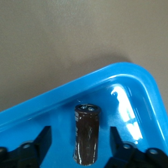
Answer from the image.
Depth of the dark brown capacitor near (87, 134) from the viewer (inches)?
5.5 in
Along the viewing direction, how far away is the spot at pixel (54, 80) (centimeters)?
16.3 cm
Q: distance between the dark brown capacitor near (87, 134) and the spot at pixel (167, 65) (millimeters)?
123 mm
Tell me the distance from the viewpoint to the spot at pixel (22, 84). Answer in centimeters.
16.5 cm
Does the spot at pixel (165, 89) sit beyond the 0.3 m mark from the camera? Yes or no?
no
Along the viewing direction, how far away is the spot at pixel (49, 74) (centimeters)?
16.2 cm
